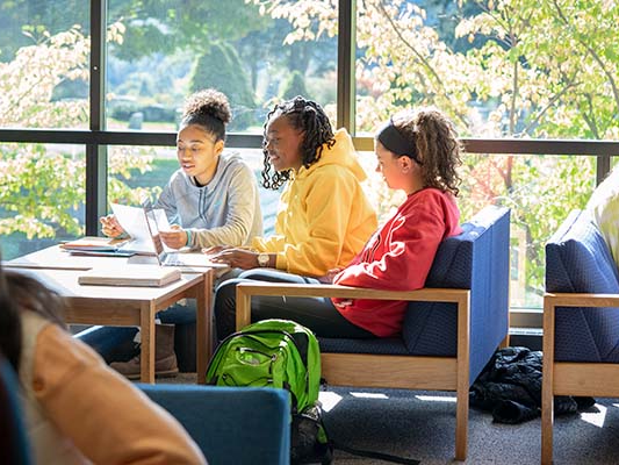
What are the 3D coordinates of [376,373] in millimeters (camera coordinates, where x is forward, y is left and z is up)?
(4284, -211, -443)

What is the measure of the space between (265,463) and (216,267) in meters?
2.13

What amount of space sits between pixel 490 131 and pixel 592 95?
430 millimetres

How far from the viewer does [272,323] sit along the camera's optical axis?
165 inches

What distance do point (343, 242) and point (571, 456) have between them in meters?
1.12

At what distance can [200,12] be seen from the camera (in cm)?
575

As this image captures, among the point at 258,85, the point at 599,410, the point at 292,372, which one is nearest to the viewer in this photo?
the point at 292,372

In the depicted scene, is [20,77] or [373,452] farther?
[20,77]

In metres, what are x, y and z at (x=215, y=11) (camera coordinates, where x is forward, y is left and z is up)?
(5.74, 0.39, 0.93)

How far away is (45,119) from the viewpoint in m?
5.88

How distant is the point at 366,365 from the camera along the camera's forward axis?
4.29 m

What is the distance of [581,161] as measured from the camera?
5418mm

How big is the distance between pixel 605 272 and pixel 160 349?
1779mm

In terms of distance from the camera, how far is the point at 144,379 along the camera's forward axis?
13.2ft

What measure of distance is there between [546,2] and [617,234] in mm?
1230

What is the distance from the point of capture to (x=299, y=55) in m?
5.70

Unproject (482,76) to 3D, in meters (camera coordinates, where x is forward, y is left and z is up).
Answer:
(5.50, -0.70, 0.63)

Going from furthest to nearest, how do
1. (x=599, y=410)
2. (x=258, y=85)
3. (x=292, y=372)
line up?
(x=258, y=85) > (x=599, y=410) > (x=292, y=372)

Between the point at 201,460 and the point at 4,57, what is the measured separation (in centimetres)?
436

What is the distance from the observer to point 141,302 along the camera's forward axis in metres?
3.98

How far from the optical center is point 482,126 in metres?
5.50

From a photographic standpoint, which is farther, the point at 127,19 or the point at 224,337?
the point at 127,19
